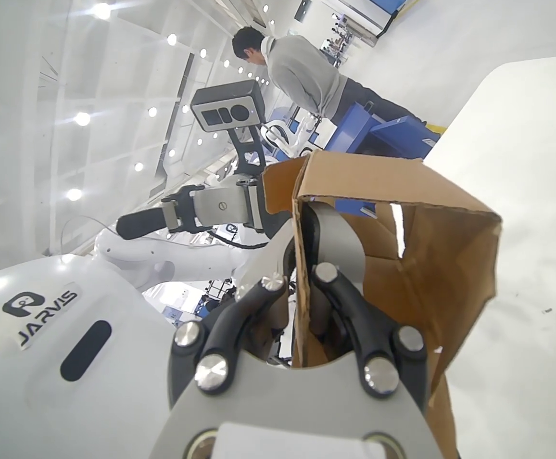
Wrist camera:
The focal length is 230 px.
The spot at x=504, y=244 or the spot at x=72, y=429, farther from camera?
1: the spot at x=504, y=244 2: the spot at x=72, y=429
1

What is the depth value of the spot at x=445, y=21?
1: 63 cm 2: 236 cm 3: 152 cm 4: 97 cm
2

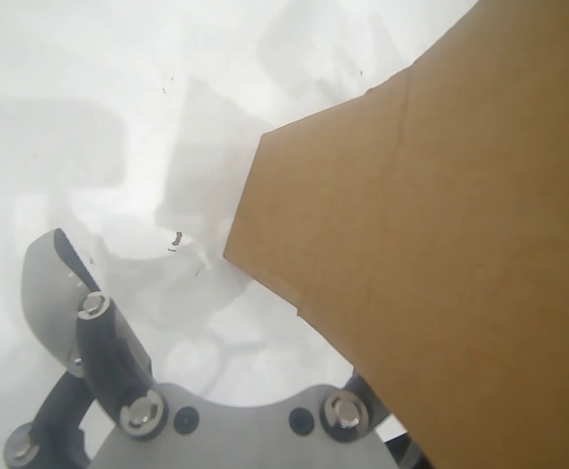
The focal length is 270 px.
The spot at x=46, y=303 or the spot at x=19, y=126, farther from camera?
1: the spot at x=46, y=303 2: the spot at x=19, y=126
2

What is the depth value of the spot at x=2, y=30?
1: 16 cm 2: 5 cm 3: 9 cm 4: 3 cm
3

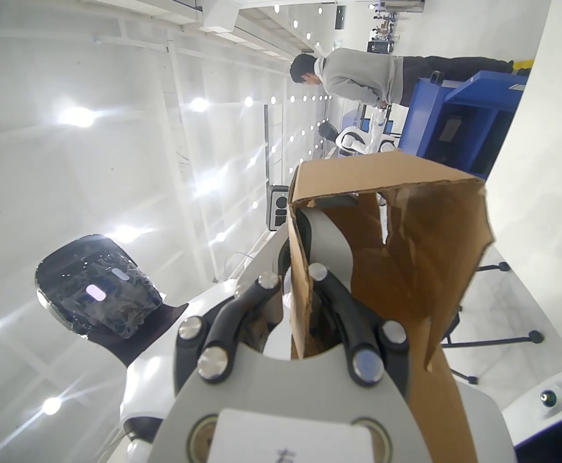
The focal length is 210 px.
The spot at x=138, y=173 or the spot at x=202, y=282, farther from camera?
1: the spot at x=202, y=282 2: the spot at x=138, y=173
1

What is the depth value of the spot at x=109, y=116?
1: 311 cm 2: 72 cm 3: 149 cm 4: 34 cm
1

